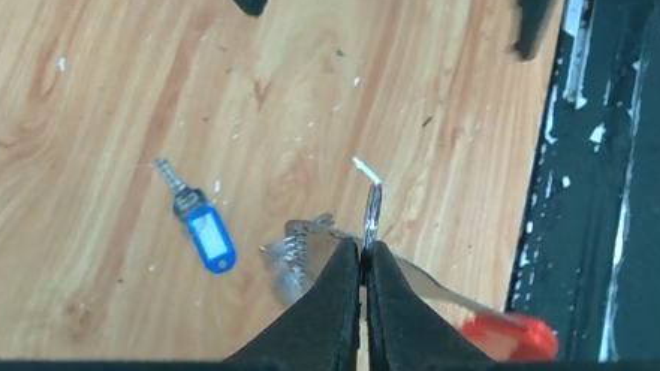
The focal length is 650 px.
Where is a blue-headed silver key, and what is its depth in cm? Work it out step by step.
Location: (193, 211)
Endpoints: (166, 161), (228, 268)
Apparent size = √((228 - 166)² + (268 - 161)²) = 124 px
Actual size ≈ 8.9 cm
Distance = focal length · actual size / apparent size = 650 · 8.9 / 124 = 46.7 cm
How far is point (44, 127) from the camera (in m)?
0.463
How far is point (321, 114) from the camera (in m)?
0.468
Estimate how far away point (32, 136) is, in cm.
46.1
